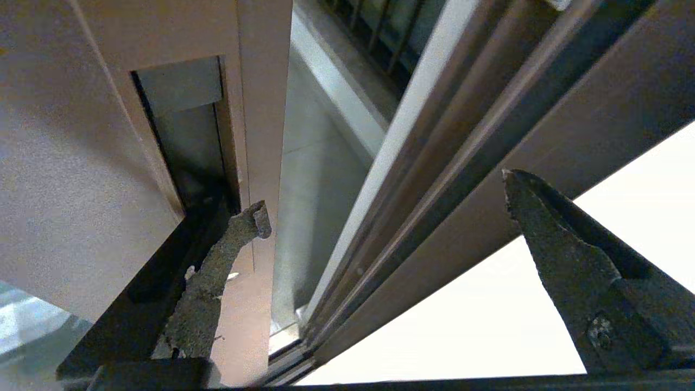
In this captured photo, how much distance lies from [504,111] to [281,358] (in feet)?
3.168

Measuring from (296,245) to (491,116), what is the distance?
99.3 centimetres

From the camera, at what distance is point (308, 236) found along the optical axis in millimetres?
1202

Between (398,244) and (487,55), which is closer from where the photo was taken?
(487,55)

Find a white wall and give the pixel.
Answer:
[488,326]

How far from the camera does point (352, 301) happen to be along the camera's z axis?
62.2 cm

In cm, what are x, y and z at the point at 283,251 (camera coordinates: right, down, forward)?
(-21.7, 18.4, 114.0)

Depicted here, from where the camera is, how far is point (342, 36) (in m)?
1.284

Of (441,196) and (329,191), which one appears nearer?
(441,196)

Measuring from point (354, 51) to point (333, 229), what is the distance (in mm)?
642

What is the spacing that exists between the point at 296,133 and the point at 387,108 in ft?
1.299

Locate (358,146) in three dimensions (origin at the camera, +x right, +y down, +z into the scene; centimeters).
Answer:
(3.5, -19.0, 137.4)

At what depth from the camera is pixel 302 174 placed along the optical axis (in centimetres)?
129.9

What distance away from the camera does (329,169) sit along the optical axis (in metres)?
1.331

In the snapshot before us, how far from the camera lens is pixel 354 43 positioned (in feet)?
4.152

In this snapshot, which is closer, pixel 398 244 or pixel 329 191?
pixel 398 244

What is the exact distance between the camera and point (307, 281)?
1.135 m

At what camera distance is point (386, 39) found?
122.8 centimetres
